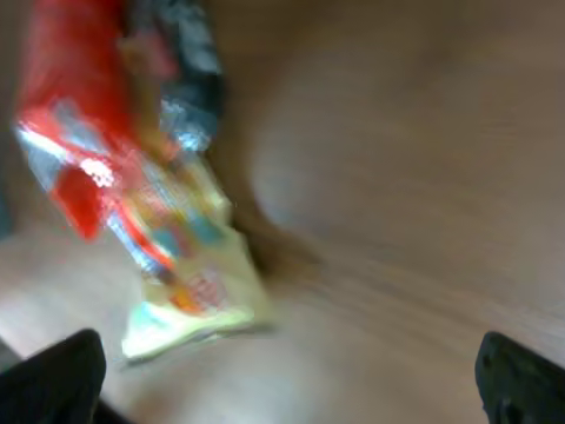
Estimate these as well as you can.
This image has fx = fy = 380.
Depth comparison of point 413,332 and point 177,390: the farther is point 177,390.
